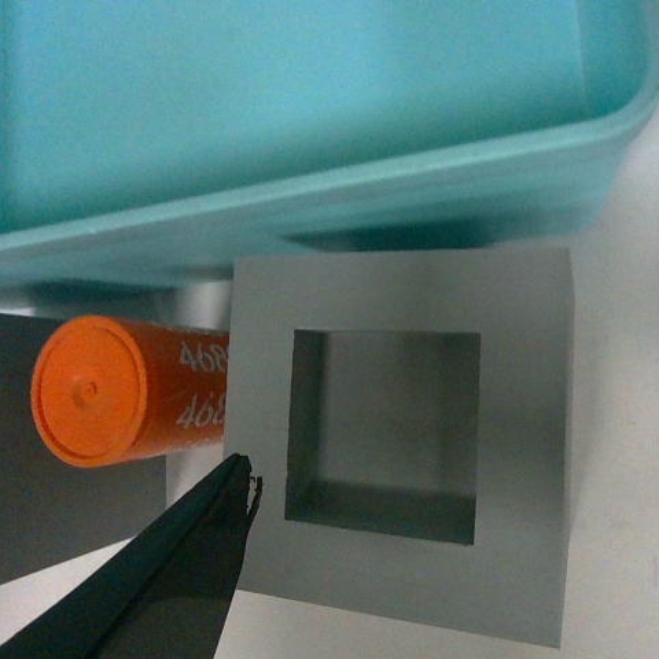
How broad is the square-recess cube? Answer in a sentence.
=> Edge to edge, the square-recess cube spans 9.1 cm.
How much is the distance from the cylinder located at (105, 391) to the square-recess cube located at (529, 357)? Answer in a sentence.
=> The distance of the cylinder from the square-recess cube is about 12.6 cm.
